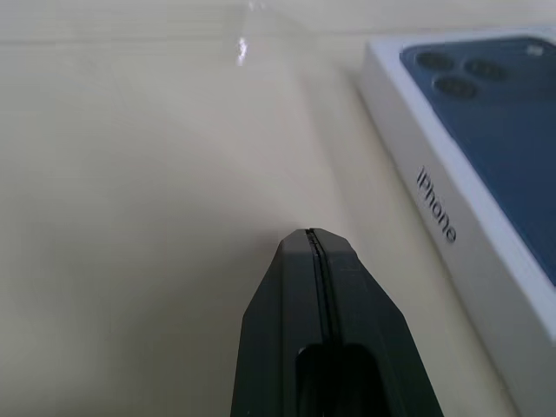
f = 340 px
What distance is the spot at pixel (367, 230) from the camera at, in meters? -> It's roughly 0.108 m from the lens.
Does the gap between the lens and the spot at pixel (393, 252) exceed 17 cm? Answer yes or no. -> no
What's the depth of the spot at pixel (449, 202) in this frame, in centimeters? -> Looks like 9.8 cm.
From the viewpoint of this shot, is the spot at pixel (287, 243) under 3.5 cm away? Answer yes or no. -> no
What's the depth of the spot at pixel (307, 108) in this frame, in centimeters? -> That's 13.8 cm.
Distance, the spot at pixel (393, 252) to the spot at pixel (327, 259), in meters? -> 0.038 m or so.
